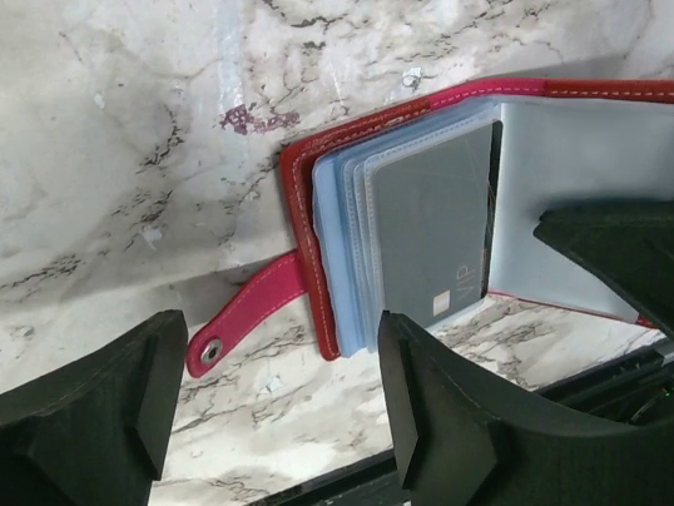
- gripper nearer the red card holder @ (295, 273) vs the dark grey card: The red card holder.
